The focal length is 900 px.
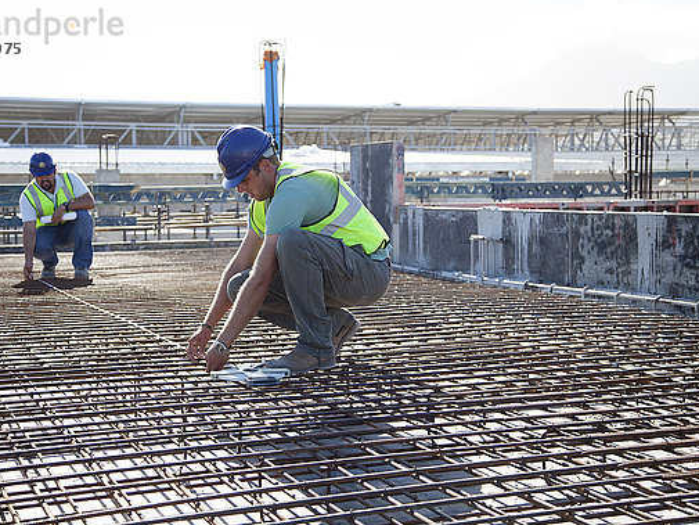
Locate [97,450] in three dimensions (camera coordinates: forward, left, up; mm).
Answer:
(3519, 989, -739)

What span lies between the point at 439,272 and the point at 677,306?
339cm

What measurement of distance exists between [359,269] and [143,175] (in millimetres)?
30655

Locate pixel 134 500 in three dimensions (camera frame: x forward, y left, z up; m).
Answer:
(3.18, 0.76, -0.85)

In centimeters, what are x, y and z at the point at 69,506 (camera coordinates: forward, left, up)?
(309, 96, -84)

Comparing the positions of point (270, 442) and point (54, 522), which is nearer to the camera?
point (54, 522)

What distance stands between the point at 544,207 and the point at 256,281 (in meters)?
18.3

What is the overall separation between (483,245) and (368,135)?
109 feet

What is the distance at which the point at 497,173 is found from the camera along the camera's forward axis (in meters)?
41.0

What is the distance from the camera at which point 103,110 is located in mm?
38869

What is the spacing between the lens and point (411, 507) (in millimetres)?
2680

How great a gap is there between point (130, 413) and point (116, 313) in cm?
324

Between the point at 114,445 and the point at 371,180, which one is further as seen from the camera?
the point at 371,180

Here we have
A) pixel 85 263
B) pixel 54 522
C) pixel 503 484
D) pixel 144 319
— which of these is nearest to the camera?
pixel 54 522

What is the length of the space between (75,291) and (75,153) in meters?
26.5

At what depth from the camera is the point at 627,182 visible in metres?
19.2

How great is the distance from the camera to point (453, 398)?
4.07 meters

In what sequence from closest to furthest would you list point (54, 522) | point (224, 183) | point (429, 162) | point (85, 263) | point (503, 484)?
point (54, 522) < point (503, 484) < point (224, 183) < point (85, 263) < point (429, 162)

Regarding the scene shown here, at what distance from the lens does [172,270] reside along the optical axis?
420 inches

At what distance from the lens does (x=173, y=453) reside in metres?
3.28

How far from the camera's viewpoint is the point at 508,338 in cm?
565

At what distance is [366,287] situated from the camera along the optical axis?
14.7 feet

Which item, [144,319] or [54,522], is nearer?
[54,522]
